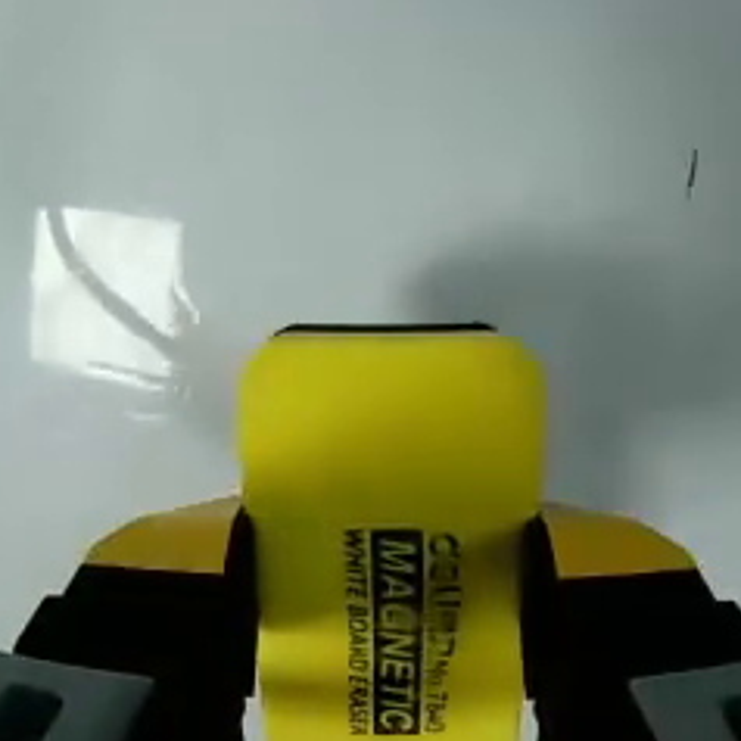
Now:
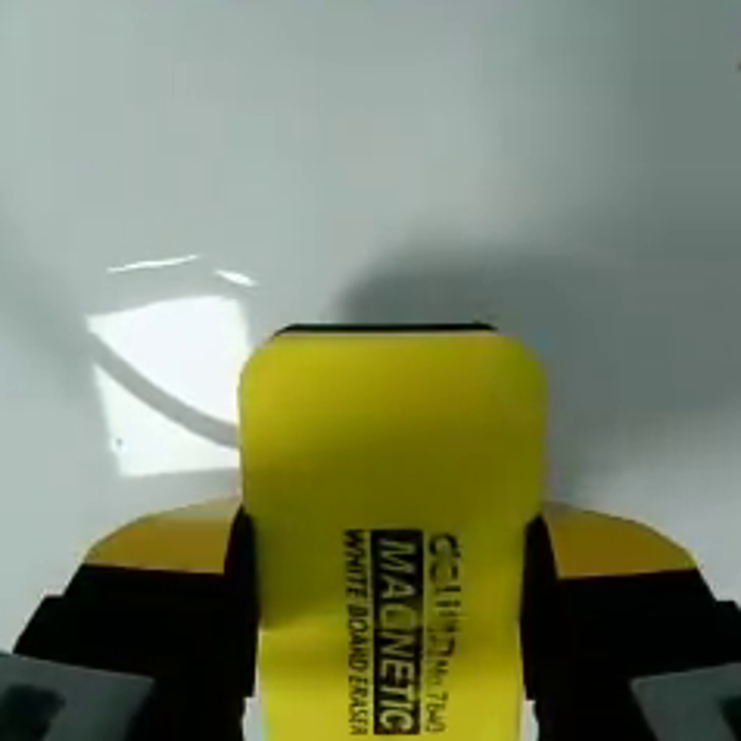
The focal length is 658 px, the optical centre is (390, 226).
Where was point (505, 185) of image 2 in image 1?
[40, 415]
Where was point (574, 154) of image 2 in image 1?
[88, 415]
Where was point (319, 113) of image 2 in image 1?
out of view
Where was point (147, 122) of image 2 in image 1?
out of view
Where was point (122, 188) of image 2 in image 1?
out of view
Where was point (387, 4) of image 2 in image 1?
out of view
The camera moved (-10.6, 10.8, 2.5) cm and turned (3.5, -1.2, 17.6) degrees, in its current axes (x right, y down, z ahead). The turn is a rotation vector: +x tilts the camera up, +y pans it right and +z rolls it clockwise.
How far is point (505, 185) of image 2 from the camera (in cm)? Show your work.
In image 1: (40, 415)
Lens distortion: too large to triangulate
Depth: about 14.9 cm
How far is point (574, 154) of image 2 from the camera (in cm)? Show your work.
In image 1: (88, 415)
Lens distortion: too large to triangulate
Depth: about 14.8 cm
